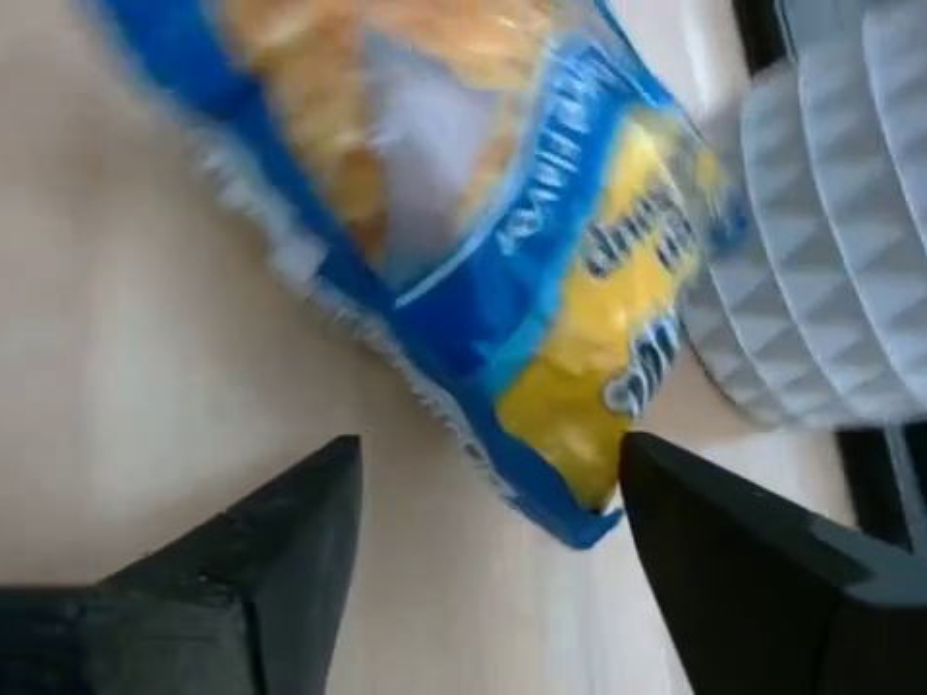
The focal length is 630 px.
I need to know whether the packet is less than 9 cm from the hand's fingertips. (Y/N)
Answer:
Y.
